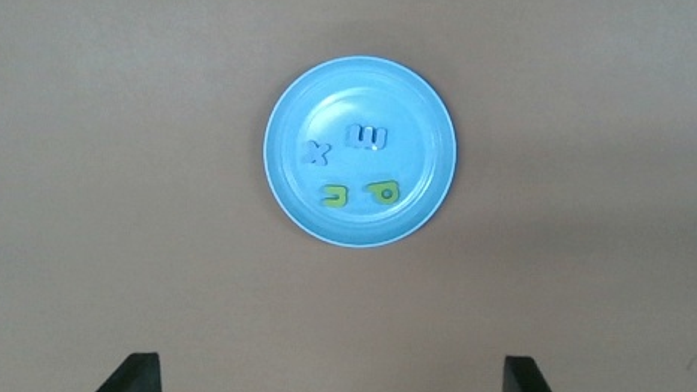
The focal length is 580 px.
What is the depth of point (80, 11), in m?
0.60
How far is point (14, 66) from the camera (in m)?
0.61
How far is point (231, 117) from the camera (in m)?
0.62
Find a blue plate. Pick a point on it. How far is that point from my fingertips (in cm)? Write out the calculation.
Where the fingertips would meet: pixel (331, 388), depth: about 16.4 cm
Blue plate: pixel (361, 139), depth: about 61.8 cm
Ahead = object depth - fingertip depth = 61.8 - 16.4 = 45.4 cm
Right of the fingertips: about 0.3 cm
Down from the fingertips: about -9.4 cm
Distance = sqrt(ahead^2 + right^2 + down^2) = sqrt(45.4^2 + 0.3^2 + (-9.4)^2) = 46.4 cm
